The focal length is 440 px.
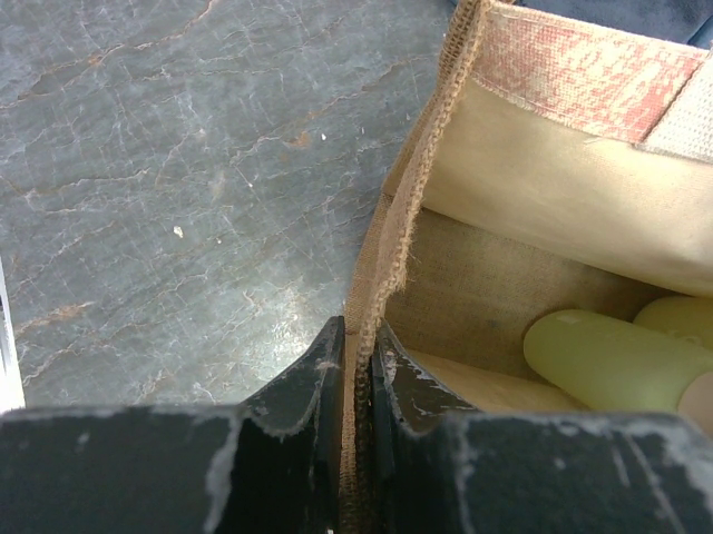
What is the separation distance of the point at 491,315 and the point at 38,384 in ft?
1.261

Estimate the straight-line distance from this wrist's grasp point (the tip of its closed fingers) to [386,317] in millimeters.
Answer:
220

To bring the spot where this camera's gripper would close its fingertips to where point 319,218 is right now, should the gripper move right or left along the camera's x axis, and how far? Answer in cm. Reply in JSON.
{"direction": "left", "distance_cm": 3.5}

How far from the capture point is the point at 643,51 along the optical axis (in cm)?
11.7

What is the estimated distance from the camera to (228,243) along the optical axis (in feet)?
1.186

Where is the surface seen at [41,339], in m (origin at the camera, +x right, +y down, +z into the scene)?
(-0.268, 0.062, 0.358)

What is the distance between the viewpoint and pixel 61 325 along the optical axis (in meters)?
0.359

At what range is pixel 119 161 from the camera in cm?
35.8

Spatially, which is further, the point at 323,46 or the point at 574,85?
the point at 323,46

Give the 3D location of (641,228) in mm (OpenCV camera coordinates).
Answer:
(125, -17, 195)

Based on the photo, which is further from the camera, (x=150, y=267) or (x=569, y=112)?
(x=150, y=267)

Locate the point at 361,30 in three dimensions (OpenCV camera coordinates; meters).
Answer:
(-0.002, -0.197, 0.361)

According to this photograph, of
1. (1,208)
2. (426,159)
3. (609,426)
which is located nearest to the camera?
(609,426)

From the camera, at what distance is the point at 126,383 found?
14.21 inches

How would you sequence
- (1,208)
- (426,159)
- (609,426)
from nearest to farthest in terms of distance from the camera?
(609,426) → (426,159) → (1,208)

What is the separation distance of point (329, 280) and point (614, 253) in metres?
0.209

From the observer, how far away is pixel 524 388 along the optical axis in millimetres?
338

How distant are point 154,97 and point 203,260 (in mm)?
142

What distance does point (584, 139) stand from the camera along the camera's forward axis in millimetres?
141

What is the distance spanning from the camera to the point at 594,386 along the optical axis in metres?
0.273

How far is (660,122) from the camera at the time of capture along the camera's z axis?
132mm

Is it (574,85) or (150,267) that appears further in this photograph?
(150,267)

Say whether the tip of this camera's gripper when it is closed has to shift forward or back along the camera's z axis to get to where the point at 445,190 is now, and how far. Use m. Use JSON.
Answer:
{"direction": "forward", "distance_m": 0.116}

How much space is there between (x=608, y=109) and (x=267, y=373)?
0.313 meters

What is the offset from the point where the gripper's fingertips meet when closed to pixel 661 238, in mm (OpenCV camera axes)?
(139, -32, 49)

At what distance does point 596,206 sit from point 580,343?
0.145 m

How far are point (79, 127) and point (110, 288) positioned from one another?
0.447 ft
